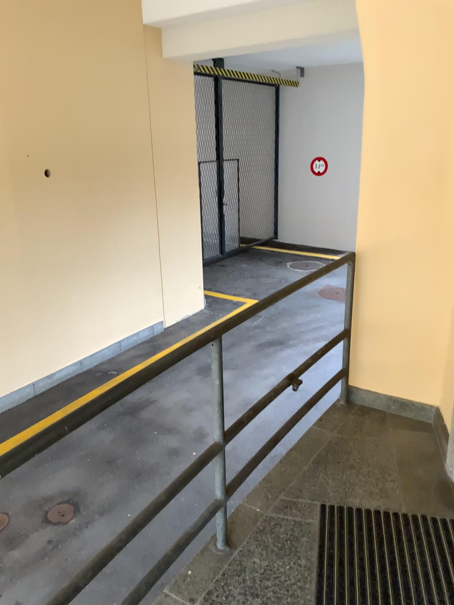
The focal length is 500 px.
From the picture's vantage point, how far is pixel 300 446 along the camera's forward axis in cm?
262

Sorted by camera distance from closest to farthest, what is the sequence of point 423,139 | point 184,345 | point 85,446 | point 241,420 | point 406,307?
point 184,345, point 241,420, point 423,139, point 406,307, point 85,446

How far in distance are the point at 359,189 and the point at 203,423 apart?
8.79 ft

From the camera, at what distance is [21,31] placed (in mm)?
4406

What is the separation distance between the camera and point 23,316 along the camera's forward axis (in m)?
4.93

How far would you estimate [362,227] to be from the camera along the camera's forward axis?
279 cm

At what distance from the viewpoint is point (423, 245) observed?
8.63ft

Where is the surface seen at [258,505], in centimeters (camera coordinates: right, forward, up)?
(14, 223, -94)

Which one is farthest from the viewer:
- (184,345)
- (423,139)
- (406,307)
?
(406,307)

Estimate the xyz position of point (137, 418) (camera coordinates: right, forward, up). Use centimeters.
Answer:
(-82, 464, -114)

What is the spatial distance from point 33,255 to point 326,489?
3762mm

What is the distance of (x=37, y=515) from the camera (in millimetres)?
3449

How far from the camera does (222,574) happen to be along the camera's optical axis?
185cm

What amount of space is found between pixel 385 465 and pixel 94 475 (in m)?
2.34

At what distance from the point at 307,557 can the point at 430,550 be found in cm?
48

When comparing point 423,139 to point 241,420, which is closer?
point 241,420

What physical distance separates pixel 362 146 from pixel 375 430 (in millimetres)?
1549

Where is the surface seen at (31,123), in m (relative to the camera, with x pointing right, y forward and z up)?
(-1.81, 4.65, 1.61)

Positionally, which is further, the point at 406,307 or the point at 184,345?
the point at 406,307

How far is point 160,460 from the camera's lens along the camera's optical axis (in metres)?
3.96

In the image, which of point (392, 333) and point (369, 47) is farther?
point (392, 333)

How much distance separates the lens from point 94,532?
3248 mm

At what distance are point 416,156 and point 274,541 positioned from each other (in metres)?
1.94
